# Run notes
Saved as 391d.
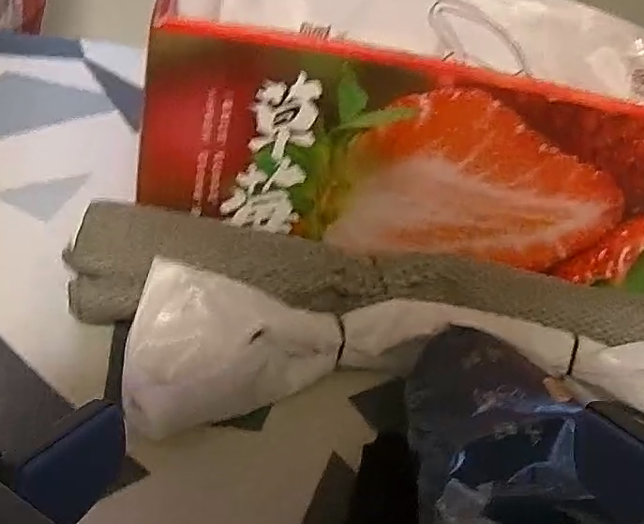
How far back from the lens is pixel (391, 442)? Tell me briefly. Roughly 28.6 centimetres from the viewpoint.
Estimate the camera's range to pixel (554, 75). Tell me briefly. Depth: 33.0 centimetres.
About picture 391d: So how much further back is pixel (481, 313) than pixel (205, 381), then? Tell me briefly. 6.8 centimetres behind.
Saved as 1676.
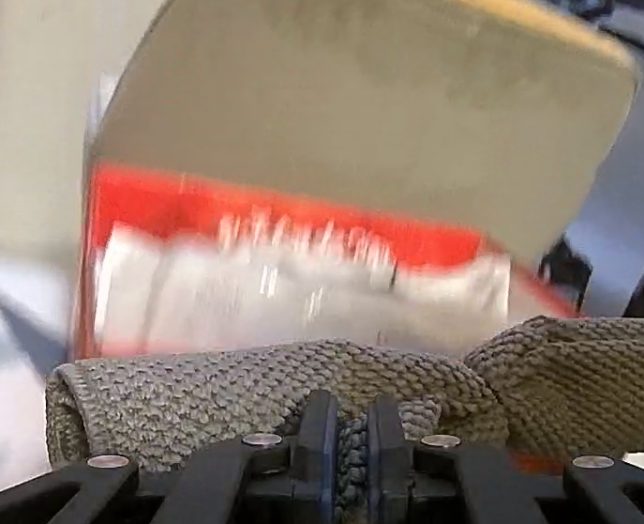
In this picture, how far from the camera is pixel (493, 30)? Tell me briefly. Around 49.8 centimetres.
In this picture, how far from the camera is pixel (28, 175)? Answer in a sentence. I'd estimate 168.1 centimetres.
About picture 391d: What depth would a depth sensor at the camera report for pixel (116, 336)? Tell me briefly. Roughly 30.5 centimetres from the viewpoint.
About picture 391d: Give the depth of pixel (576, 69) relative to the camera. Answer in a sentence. I'd say 33.0 centimetres.
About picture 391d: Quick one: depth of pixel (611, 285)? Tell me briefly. Maybe 38.8 centimetres.
